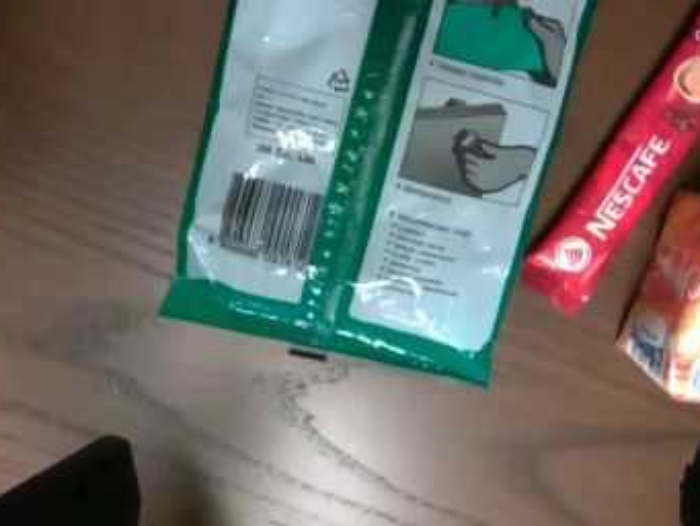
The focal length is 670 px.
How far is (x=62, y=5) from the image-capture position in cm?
25.7

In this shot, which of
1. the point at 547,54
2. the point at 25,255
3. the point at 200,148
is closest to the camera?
the point at 547,54

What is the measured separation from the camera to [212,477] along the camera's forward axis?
30.8 cm

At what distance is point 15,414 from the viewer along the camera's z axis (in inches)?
11.90

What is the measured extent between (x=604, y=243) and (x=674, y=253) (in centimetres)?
2.7

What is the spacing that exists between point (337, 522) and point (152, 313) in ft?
0.419

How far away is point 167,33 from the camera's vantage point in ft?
0.849

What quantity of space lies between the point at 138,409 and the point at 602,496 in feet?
0.706

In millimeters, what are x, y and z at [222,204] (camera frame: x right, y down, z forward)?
(-49, -23, 263)

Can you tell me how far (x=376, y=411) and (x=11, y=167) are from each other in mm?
181

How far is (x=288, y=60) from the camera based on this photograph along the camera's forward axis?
9.82 inches

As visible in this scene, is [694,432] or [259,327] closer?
[259,327]

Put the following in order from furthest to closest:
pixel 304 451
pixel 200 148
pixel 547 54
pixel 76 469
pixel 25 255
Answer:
pixel 304 451
pixel 25 255
pixel 200 148
pixel 547 54
pixel 76 469

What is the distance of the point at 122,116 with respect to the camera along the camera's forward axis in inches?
10.53

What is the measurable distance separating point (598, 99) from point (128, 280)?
207 mm

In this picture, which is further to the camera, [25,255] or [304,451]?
[304,451]

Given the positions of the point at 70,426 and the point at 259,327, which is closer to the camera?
the point at 259,327

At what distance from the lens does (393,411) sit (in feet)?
0.979

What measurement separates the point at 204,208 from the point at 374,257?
0.069 m

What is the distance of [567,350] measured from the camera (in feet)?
0.948

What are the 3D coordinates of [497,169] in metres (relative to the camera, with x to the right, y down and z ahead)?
(0.057, -0.036, 0.251)

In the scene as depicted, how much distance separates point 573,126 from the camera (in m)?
0.264

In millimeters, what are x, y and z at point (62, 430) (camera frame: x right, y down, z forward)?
(-125, 73, 304)
